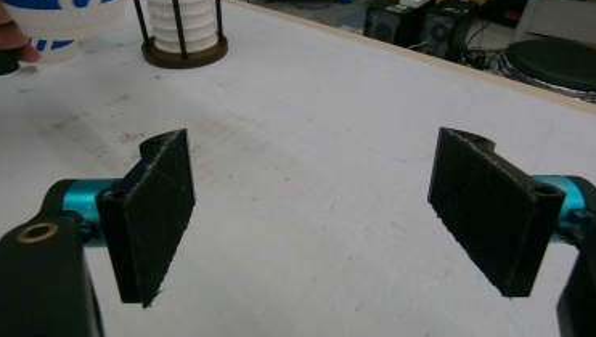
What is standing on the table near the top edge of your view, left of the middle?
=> A white, ribbed, lantern-like object
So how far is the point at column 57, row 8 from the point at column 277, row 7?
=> 2.905 metres
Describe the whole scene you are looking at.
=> My two black gripper fingers are open over a mostly empty white tabletop with some scuffs and stains. At the upper left are a white ribbed object on a round brown base, blue and white items, and part of a person's hand. Beyond the table edge I can see black equipment, cables and a round dark seat-like object.
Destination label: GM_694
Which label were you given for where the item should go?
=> The destination label is GM_694.
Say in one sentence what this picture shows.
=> My open gripper is above a scuffed white table, with a lantern-like object and some blue and white items near the top left.
